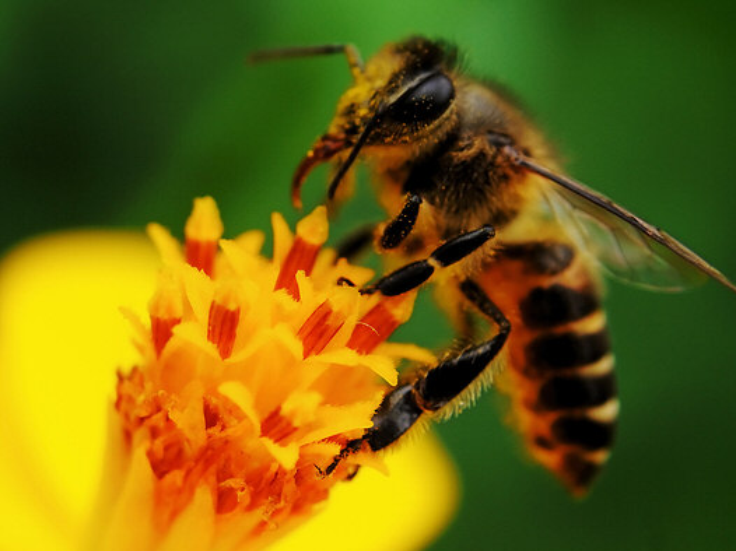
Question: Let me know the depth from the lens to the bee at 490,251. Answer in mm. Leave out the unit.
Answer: 54

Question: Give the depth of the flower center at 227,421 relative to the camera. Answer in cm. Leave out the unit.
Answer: 5.1

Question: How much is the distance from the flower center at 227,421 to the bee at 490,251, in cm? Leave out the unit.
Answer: 0.7

